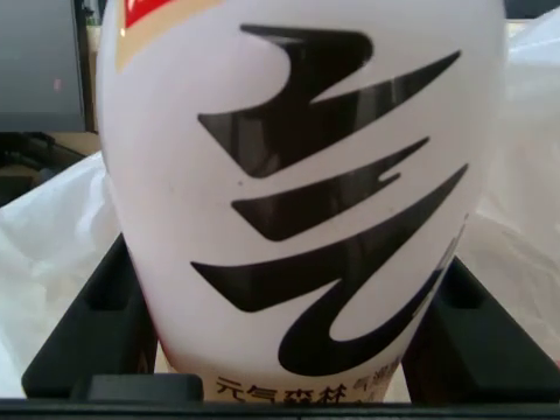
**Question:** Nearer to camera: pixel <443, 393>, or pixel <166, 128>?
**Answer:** pixel <166, 128>

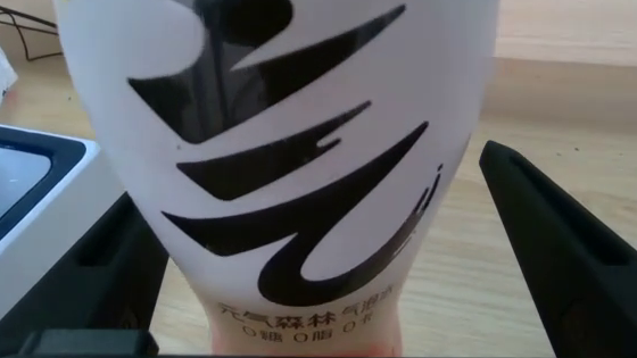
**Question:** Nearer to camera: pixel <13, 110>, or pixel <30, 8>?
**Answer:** pixel <13, 110>

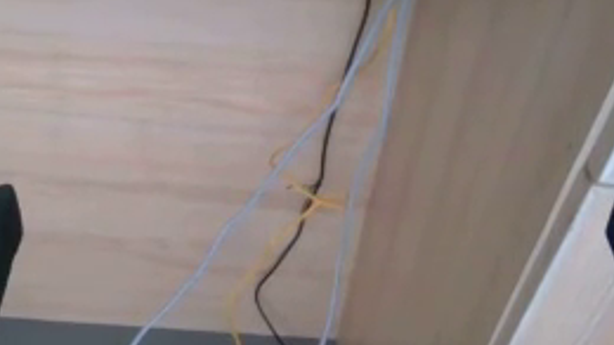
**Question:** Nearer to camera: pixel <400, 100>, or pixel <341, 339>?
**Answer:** pixel <400, 100>

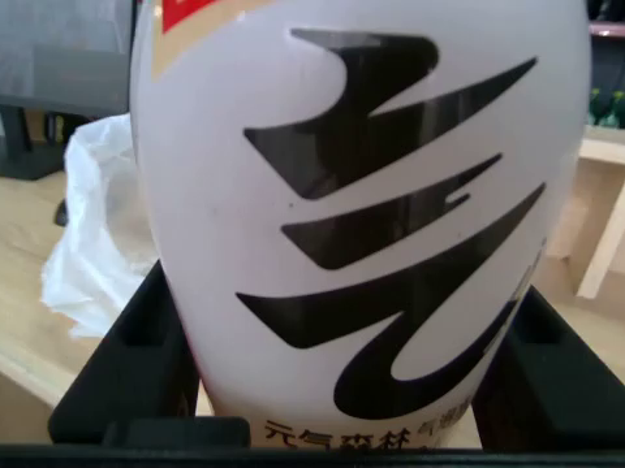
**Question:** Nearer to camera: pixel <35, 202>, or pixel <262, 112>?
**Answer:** pixel <262, 112>

